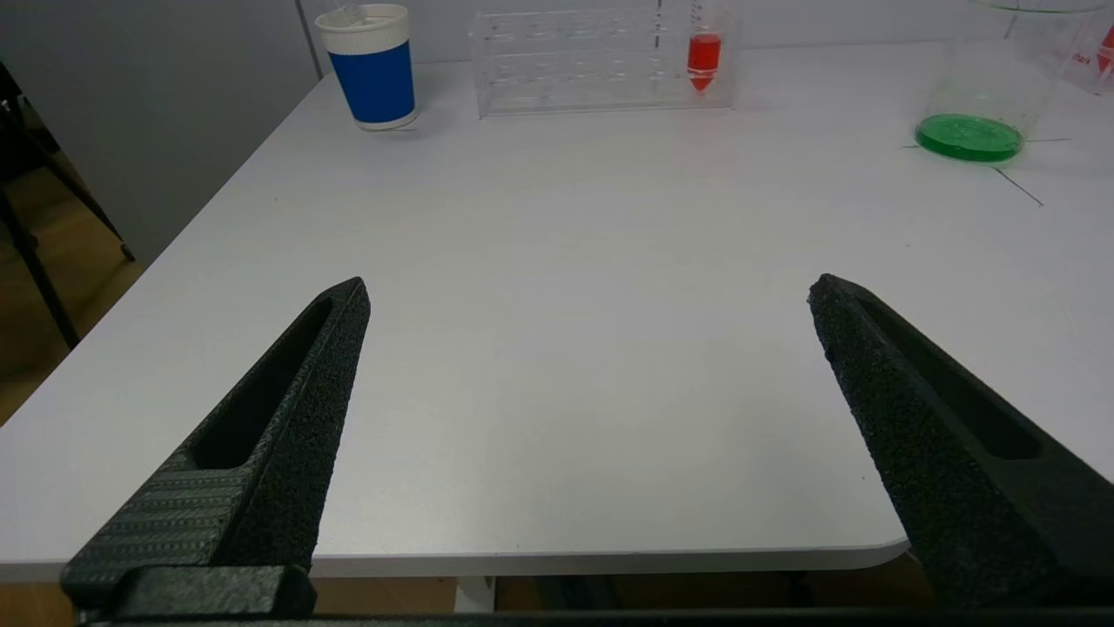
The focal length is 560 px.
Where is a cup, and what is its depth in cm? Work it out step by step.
Position in the image: (365, 29)
Edges: (335, 70), (411, 63)
Size in pixels = √((411 − 335)² + (70 − 63)²) = 76 px
Actual size ≈ 6.6 cm
Distance from the camera = focal length × actual size / size in pixels = 560 × 6.6 / 76 = 48.6 cm
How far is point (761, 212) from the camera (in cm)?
38.6
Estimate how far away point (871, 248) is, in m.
0.349
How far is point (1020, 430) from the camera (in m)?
0.078
